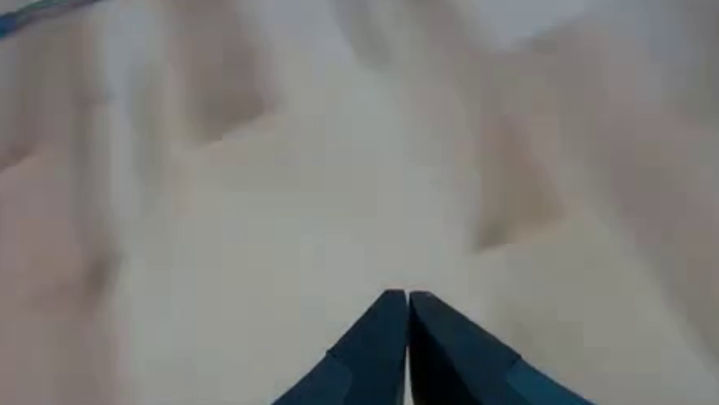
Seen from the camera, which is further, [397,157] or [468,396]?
[397,157]

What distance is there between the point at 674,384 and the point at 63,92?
12.85 inches

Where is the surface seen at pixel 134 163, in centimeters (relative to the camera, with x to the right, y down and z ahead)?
(-10.9, -1.8, 25.2)

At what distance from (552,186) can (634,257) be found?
0.03m

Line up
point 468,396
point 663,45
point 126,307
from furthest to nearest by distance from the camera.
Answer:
point 126,307, point 663,45, point 468,396

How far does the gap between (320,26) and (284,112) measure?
50mm

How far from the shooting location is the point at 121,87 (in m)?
0.29

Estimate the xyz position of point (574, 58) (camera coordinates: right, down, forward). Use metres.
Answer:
(0.078, -0.052, 0.192)

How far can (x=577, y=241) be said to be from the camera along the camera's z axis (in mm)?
160

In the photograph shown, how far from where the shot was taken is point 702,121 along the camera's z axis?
165 millimetres

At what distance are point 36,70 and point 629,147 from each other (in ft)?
1.11

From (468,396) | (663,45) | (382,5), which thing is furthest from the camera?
(382,5)

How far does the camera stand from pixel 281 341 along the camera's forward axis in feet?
0.59

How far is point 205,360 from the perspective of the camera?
0.610 feet

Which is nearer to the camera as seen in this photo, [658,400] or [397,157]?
[658,400]

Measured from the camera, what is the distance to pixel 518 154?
182 mm

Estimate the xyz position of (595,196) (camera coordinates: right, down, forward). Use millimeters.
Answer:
(75, -2, 165)

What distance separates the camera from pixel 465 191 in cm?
18.2

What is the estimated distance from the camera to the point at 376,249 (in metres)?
0.18

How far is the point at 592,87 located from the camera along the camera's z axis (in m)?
0.18

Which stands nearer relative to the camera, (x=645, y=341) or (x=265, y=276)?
(x=645, y=341)

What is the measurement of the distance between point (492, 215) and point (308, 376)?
11.8 cm

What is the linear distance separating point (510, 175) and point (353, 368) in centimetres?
12.4
